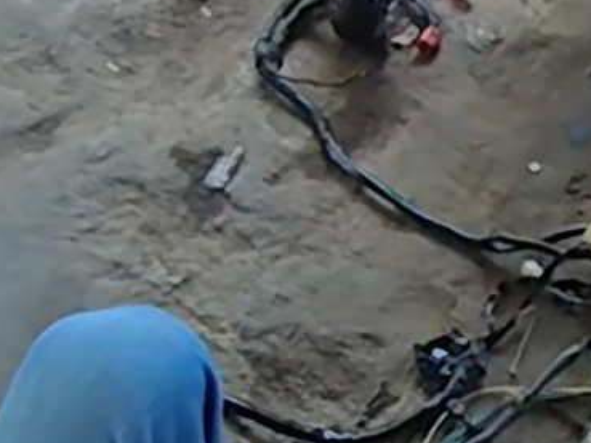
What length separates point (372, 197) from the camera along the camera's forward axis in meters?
1.052

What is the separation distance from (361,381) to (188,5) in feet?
1.613

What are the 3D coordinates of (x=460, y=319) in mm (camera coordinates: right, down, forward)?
(150, 89, 967)

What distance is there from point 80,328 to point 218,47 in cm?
67.4

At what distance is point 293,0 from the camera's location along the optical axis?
1.171 m

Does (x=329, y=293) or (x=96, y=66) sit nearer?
(x=329, y=293)

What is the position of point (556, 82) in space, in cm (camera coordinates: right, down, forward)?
(26.7, -14.2, 110.9)

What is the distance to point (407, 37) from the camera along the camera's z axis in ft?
3.792

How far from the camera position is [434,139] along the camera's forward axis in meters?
1.097

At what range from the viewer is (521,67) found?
3.696 feet

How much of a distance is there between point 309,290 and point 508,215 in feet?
0.678

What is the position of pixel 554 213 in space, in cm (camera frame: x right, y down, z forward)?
(25.2, -0.8, 104.3)

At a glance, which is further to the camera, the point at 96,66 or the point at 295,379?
the point at 96,66

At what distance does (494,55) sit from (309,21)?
19.8cm

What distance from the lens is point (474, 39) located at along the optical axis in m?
1.152

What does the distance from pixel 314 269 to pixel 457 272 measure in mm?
133

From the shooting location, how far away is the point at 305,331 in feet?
3.186

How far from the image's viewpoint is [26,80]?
113.3cm

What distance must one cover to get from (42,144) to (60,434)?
605 mm

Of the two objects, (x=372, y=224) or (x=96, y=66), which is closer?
(x=372, y=224)

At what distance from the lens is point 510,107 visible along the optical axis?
1.100m
